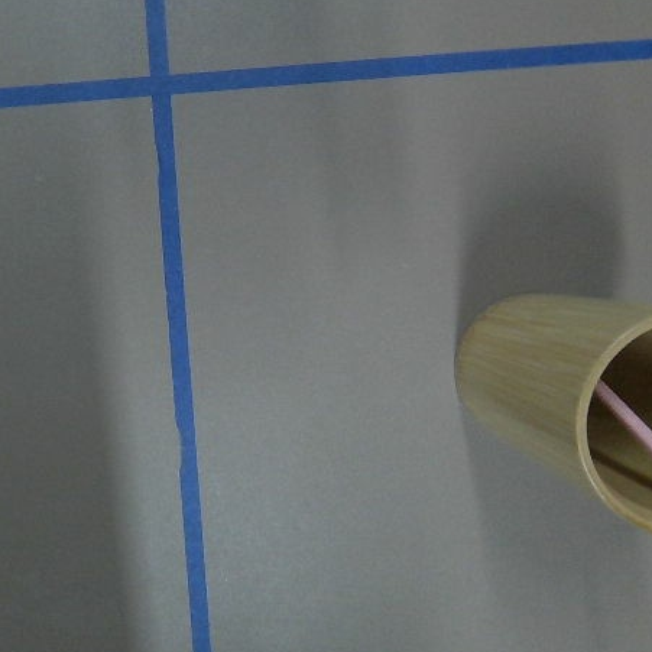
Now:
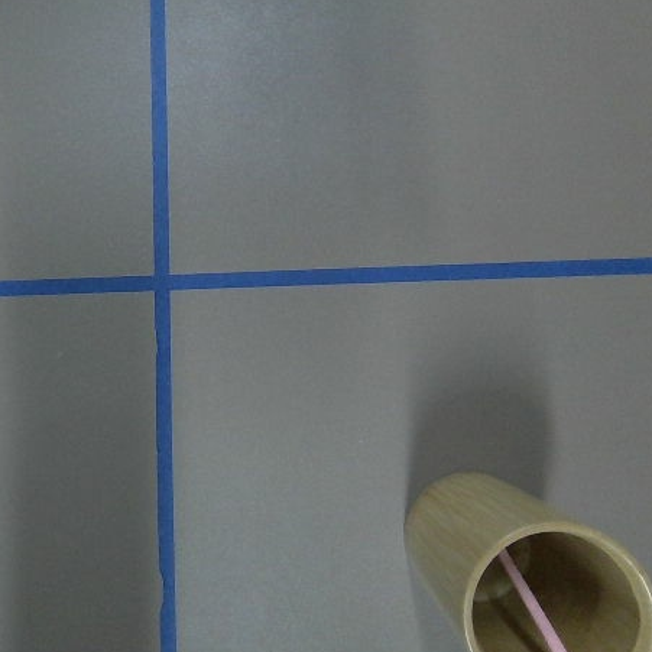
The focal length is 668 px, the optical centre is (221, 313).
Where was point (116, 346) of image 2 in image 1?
[108, 166]
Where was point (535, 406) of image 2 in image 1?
[604, 215]
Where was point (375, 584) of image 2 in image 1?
[422, 425]
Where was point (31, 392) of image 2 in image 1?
[8, 228]
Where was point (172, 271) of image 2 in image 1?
[172, 70]
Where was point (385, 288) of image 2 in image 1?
[431, 81]
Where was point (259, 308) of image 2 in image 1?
[281, 112]
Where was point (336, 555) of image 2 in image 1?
[378, 396]
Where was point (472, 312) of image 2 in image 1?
[533, 107]
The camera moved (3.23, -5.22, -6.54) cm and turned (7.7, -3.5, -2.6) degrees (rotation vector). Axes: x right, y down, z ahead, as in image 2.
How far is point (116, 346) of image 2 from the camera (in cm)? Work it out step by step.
In image 1: (108, 166)
Lens distortion: small
Corrected for the turn = (108, 166) rotated by (-7.7, 3.5, 2.6) degrees = (156, 255)
Parallax in y = 255 - 346 = -91 px
Pixels from centre = 255 - 313 = -58 px
Depth = (focal length * move down - pixels from centre * move ahead) / parallax = (668 * (-5.22) - (-58) * (-6.54)) / (-91) = (-3486.96 - 379.32) / (-91) = -3866.28 / (-91) = 42.5 cm
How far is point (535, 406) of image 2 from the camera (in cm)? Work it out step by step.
In image 1: (604, 215)
Lens distortion: small
Corrected for the turn = (604, 215) rotated by (-7.7, 3.5, 2.6) degrees = (659, 322)
Parallax in x = 659 - 535 = 124 px
Pixels from centre = 659 - 221 = 438 px
Depth = (focal length * move right - pixels from centre * move ahead) / parallax = (668 * 3.23 - 438 * (-6.54)) / 124 = (2157.64 - (-2864.52)) / 124 = 5022.16 / 124 = 40.5 cm
